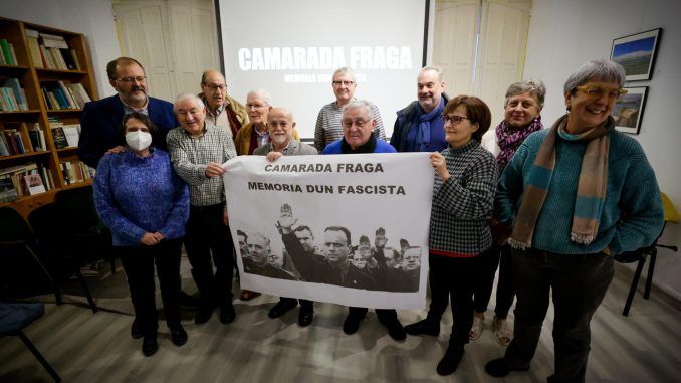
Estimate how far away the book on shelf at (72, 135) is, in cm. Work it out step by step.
Endpoints: (71, 124), (71, 147)
Actual size ≈ 30.0 cm
Size in the image = 147 - 124 = 23 px
Focal length ≈ 300 px
Depth = focal length × actual size / size in the image = 300 × 30.0 / 23 = 391.3 cm
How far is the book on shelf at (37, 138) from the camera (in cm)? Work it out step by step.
Endpoints: (33, 122), (40, 150)
Actual size ≈ 34.3 cm
Size in the image = √((40 - 33)² + (150 - 122)²) = 29 px
Depth = focal length × actual size / size in the image = 300 × 34.3 / 29 = 354.8 cm
